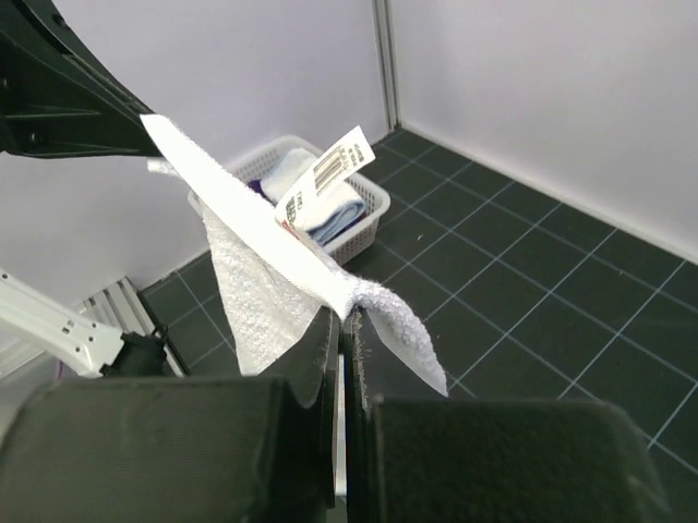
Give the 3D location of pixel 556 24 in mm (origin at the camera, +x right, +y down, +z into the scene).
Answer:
(313, -360, 642)

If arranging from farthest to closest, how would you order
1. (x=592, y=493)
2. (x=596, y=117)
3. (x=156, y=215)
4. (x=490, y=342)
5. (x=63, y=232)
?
1. (x=156, y=215)
2. (x=63, y=232)
3. (x=596, y=117)
4. (x=490, y=342)
5. (x=592, y=493)

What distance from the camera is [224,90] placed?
0.791 meters

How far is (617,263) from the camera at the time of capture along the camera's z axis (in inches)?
26.97

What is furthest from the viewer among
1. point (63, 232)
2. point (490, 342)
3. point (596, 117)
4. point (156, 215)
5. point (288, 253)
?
point (156, 215)

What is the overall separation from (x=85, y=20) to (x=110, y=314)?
1.610 ft

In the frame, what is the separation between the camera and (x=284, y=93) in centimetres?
87.0

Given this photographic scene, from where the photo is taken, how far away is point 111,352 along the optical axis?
1.753ft

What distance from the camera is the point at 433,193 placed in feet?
2.854

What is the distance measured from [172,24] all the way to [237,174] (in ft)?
0.947

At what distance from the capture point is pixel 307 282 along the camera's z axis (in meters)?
0.135

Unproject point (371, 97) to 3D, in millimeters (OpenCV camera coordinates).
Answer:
(49, -390, 1016)

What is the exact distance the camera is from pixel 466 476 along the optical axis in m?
0.030

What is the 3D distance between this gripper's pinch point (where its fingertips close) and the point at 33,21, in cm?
22.6

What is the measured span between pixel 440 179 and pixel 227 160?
0.441 m

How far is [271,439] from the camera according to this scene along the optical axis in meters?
0.035

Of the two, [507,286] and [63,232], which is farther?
[63,232]

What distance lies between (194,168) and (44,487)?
16.5 centimetres

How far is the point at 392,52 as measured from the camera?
95.5cm

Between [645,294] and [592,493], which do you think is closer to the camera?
[592,493]

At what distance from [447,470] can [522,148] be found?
0.891m

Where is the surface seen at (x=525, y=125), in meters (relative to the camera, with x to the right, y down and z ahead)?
(0.325, -0.252, 0.792)

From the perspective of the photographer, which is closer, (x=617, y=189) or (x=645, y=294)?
(x=645, y=294)

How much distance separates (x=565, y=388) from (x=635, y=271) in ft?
0.799

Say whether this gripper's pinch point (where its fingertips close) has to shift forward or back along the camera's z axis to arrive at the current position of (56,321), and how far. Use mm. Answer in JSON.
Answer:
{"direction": "forward", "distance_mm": 358}

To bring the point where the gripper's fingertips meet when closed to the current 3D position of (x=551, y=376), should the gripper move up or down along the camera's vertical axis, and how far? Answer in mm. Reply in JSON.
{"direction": "down", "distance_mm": 141}

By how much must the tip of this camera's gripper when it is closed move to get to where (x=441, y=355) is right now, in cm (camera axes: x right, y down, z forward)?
(13.7, 12.3, 48.4)
